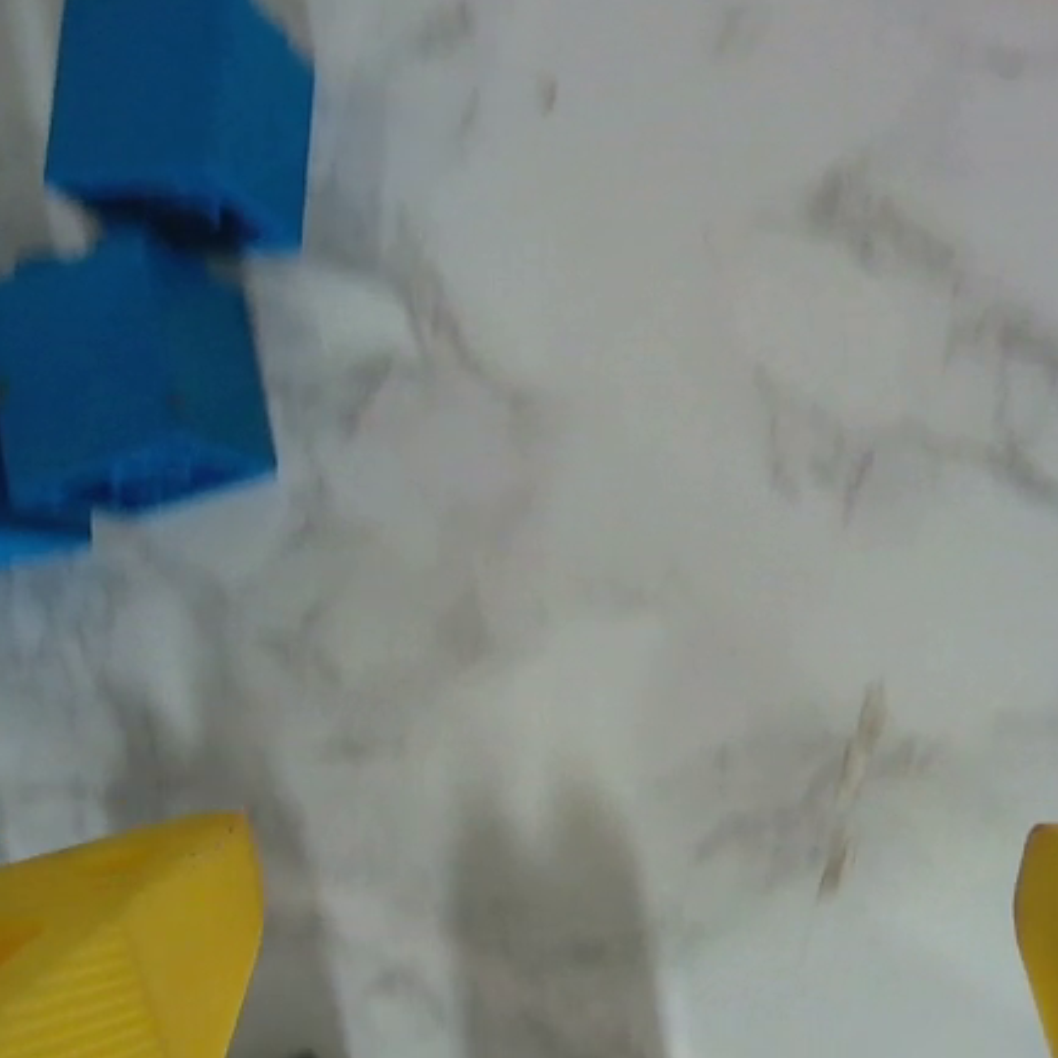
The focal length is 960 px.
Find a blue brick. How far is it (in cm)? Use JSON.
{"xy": [123, 347], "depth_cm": 15.5}
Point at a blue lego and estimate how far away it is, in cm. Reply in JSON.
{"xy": [181, 88], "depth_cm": 16.0}
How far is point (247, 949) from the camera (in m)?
0.092
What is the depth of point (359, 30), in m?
0.193
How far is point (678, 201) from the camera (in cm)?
17.8
